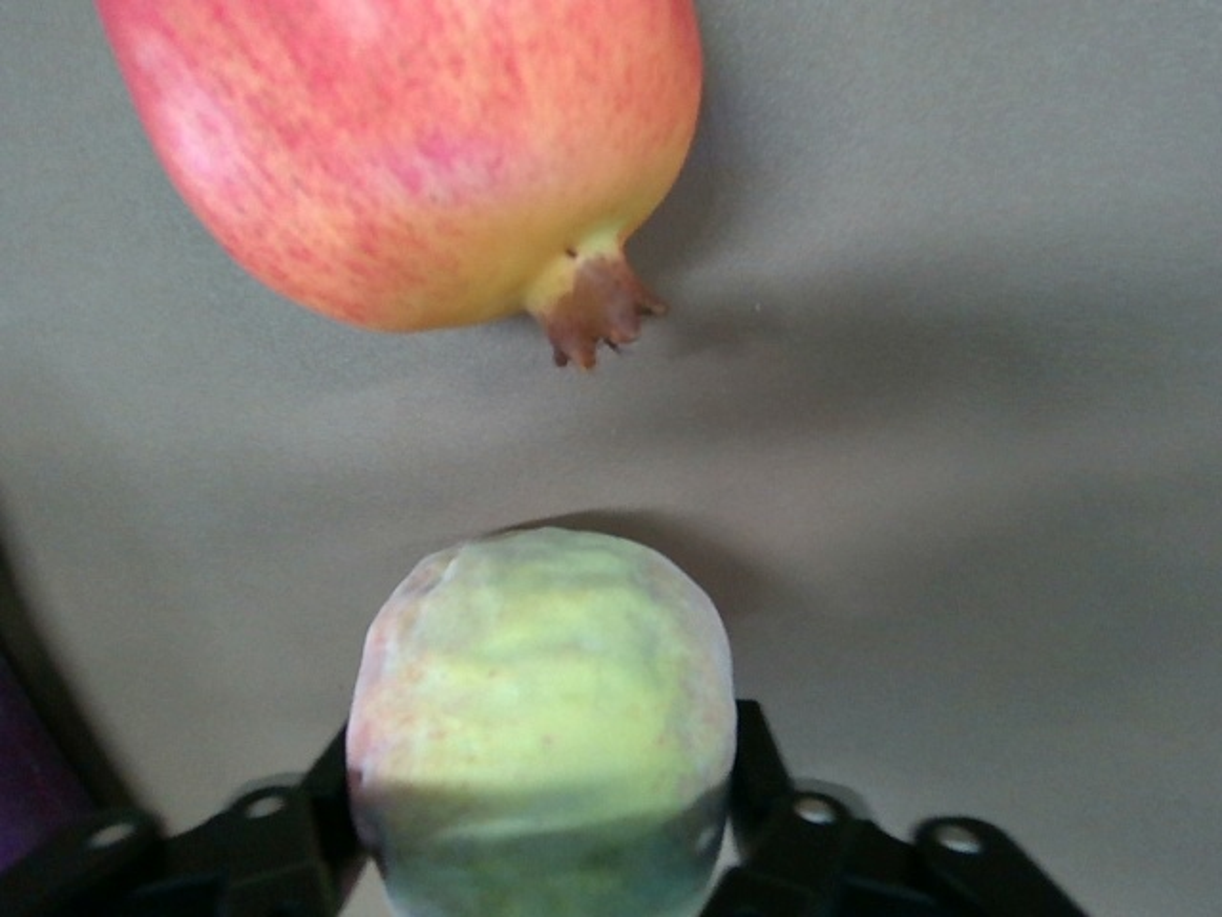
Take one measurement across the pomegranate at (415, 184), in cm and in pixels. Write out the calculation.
Physical span ≈ 6.6 cm
Edges: (174, 184), (673, 184)
Span in the image = 673 - 174 = 499 px
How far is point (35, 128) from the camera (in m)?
0.155
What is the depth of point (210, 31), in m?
0.081
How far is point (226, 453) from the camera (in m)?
0.169
